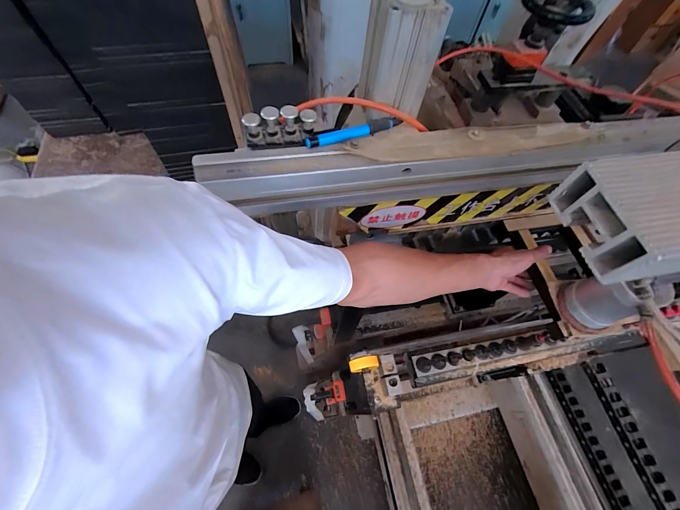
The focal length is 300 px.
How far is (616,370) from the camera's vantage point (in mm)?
1654

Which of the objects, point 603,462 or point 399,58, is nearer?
point 399,58

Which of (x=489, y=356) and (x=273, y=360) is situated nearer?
(x=489, y=356)

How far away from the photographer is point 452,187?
436 mm

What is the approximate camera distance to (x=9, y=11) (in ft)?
2.737

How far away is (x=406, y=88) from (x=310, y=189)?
15.8 centimetres

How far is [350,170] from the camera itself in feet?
1.172

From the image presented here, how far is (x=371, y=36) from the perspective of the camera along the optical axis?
1.063ft

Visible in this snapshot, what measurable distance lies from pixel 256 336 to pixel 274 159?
1306 millimetres

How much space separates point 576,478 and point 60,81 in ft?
7.434

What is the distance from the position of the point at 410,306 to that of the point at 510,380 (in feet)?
1.975

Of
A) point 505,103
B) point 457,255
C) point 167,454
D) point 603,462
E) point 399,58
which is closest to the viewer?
point 167,454

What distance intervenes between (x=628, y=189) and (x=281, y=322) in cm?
144.9

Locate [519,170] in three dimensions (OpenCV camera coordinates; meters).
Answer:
(0.258, -0.121, 0.430)

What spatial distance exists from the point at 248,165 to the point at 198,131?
0.456 m

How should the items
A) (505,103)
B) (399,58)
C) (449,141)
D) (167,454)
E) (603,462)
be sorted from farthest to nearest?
(603,462)
(505,103)
(449,141)
(399,58)
(167,454)

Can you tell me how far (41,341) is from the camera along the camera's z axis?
145mm

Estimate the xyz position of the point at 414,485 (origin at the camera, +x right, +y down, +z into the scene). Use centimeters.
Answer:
(24.7, 76.7, 99.5)

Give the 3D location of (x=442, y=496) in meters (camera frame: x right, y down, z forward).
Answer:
(0.431, 1.018, 1.260)

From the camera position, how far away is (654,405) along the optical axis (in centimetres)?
158.4

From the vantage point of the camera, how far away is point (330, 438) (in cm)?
131.2

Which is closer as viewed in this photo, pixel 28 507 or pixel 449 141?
pixel 28 507

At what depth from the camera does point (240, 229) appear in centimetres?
24.8
